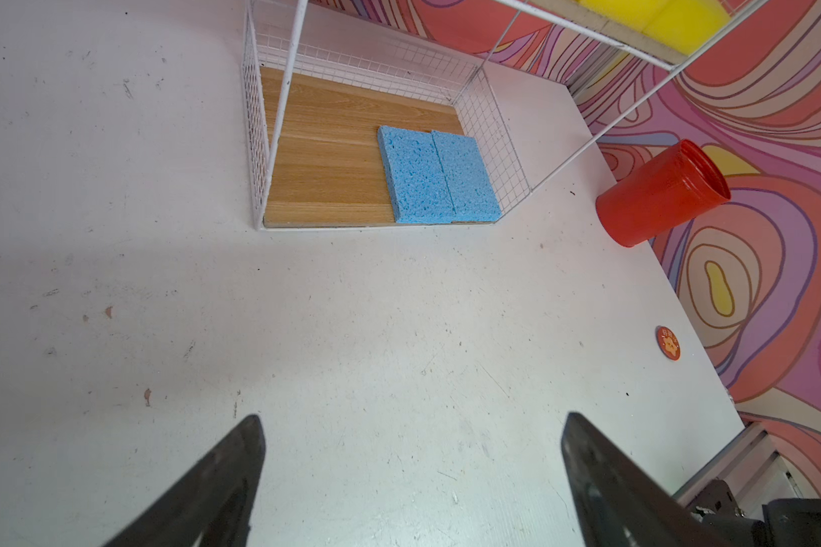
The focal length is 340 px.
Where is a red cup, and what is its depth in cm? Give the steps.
Pixel: (658, 193)
Opposite edges: (644, 163), (676, 226)
Span in pixels = √((676 − 644)² + (226 − 163)²) = 71 px
Actual span ≈ 10.8 cm
Depth = focal length × actual span ÷ span in pixels = 340 × 10.8 ÷ 71 = 51.7 cm
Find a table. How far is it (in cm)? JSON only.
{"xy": [84, 209], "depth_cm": 26.0}
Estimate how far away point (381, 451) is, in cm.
28.5
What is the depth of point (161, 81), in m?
0.33
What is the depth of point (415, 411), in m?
0.31
